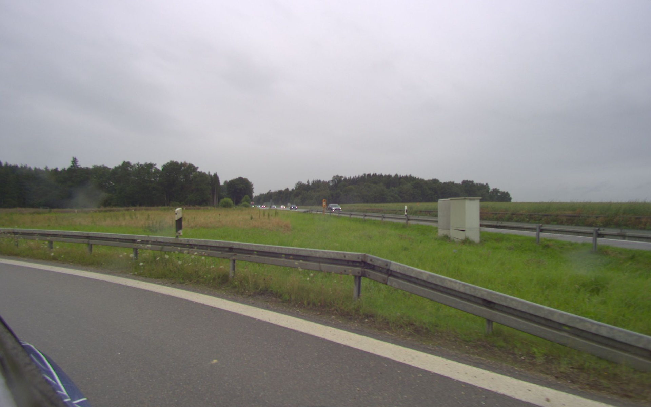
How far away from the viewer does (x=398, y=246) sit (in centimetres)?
1048

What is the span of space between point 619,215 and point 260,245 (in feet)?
76.0

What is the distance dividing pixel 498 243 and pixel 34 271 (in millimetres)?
13671

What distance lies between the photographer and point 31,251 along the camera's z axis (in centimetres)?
985

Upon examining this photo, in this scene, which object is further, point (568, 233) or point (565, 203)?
point (565, 203)

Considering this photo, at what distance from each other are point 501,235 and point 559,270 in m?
6.79

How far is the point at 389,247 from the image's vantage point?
10414 millimetres

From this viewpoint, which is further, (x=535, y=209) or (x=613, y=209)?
(x=535, y=209)

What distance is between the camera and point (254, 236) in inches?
474

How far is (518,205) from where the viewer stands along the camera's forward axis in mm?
30758

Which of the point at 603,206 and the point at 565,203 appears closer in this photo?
the point at 603,206

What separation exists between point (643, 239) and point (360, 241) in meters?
7.69

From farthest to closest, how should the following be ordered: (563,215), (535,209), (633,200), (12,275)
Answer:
(535,209) → (563,215) → (633,200) → (12,275)

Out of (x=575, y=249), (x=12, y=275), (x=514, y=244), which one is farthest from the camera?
(x=514, y=244)

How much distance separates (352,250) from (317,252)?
100 centimetres

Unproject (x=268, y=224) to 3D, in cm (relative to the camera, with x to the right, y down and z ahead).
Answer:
(-280, 114, 1831)

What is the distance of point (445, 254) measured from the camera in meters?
8.72

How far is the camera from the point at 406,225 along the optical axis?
2131cm

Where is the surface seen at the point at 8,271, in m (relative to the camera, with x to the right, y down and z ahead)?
(-6.97, 1.50, 7.56)

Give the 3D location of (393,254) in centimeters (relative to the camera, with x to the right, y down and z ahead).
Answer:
(204, 140, 941)

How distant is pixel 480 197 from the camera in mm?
12605

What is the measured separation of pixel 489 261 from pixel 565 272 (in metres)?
1.41

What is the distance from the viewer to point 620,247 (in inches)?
384
